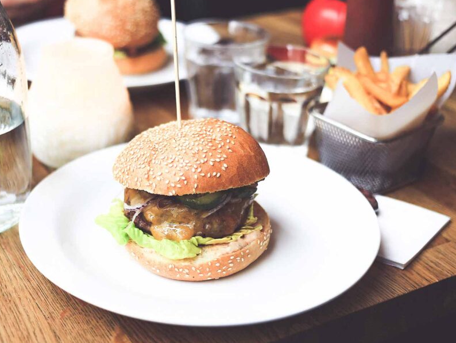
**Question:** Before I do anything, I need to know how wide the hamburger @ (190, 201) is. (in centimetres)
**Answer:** 11.3cm

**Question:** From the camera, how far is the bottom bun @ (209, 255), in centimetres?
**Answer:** 60.6cm

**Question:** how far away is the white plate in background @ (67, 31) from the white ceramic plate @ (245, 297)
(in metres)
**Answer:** 0.557m

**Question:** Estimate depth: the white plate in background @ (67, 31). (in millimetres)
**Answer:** 1044mm

